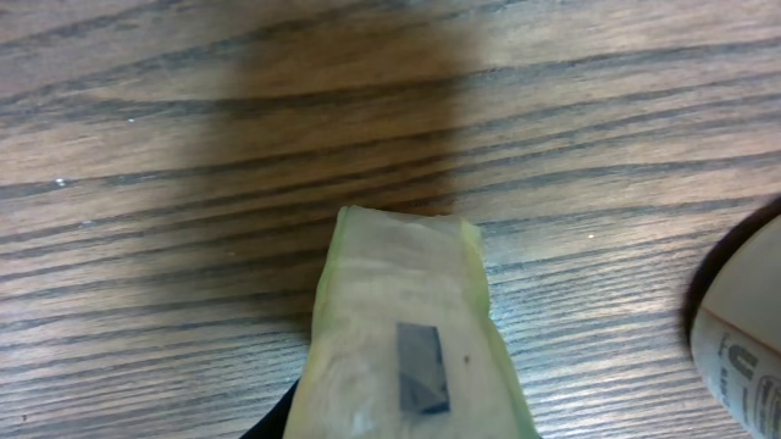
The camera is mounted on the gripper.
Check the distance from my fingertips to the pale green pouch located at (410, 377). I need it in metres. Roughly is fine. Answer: 0.04 metres.
